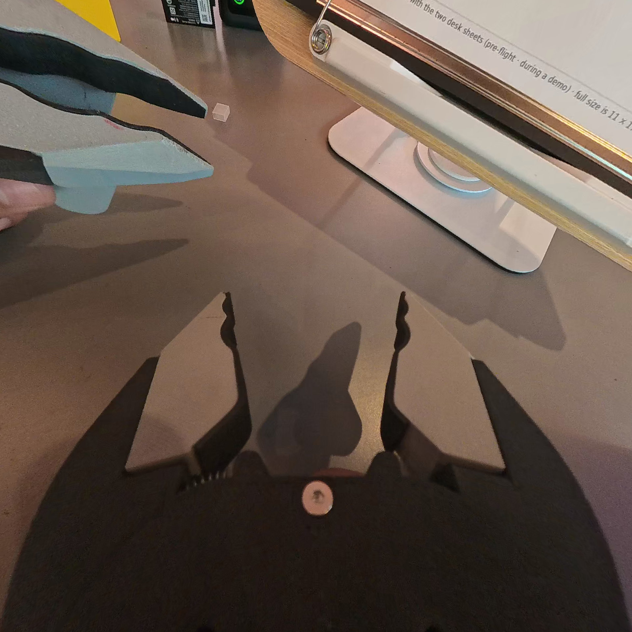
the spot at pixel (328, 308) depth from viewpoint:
0.183 metres
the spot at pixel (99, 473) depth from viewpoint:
0.057 metres
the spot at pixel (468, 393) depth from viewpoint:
0.077 metres
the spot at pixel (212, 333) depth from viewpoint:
0.099 metres
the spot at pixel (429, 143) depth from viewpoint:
0.157 metres
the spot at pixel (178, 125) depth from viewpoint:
0.228 metres
